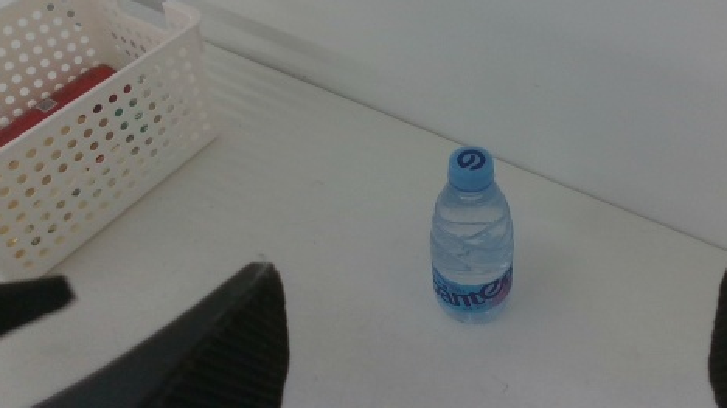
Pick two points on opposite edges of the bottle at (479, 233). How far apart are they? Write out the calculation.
Actual size ≈ 6.1 cm
Opposite edges: (431, 233), (513, 233)
Size in the image = 513 - 431 = 82 px
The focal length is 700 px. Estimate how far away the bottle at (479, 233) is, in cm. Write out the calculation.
Distance from the camera = focal length * actual size / size in the image = 700 * 6.1 / 82 = 52.1 cm
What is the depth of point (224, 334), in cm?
9.2
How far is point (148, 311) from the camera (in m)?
0.575
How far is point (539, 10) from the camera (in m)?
0.568
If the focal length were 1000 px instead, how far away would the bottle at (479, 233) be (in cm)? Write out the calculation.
Distance from the camera = focal length * actual size / size in the image = 1000 * 6.1 / 82 = 74.4 cm
